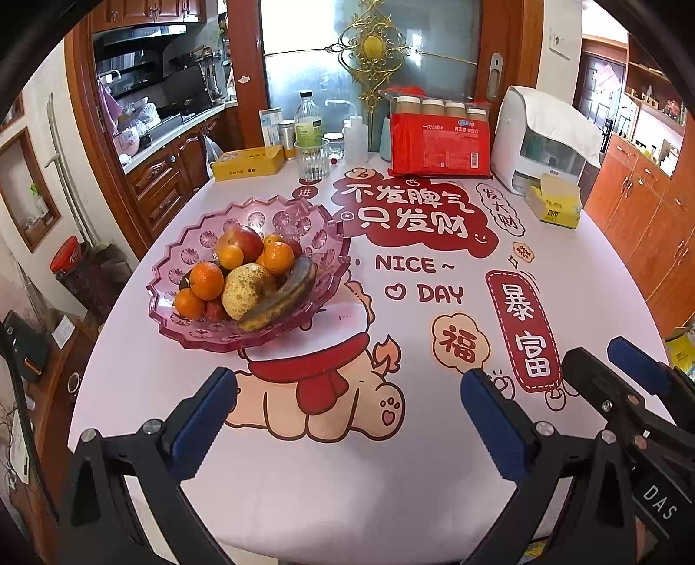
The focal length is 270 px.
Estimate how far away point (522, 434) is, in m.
0.061
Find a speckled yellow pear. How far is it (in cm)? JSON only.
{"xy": [247, 288], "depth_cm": 28.6}
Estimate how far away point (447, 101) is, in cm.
49.5
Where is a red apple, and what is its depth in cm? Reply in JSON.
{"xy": [243, 239], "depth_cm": 34.7}
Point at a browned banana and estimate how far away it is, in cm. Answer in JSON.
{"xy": [286, 298], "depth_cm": 28.2}
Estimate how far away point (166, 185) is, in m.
1.218
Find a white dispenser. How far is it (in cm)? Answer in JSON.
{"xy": [547, 138], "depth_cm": 42.8}
